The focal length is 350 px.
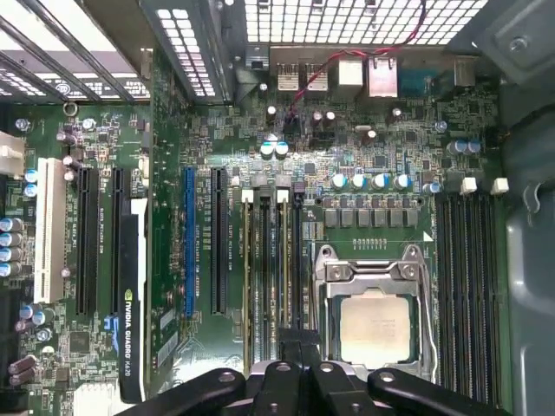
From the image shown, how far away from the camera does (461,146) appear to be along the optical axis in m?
0.218

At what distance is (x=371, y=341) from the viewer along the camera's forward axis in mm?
209

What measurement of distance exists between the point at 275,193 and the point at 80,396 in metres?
0.167

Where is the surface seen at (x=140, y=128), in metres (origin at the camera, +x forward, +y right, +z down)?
(0.219, -0.087, -0.054)

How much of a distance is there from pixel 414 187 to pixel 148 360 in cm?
18.2

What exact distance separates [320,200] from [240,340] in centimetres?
10.1

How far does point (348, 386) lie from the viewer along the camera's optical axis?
3.97 inches

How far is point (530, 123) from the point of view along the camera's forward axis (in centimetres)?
20.0

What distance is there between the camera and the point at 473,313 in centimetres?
21.8

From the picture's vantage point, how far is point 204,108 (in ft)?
0.730

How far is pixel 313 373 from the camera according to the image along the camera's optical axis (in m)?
0.111

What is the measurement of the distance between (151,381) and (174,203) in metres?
0.085

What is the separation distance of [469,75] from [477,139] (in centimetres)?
4.4

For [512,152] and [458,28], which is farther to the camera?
[512,152]

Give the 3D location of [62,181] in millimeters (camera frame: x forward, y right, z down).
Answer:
(210, -132, -20)

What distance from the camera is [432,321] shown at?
0.716 feet

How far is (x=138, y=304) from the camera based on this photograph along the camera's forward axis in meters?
0.146

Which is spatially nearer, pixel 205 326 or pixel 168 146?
pixel 168 146

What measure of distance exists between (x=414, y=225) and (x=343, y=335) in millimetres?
83

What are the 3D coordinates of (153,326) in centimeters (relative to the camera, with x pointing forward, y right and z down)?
(14.9, -5.3, 4.9)
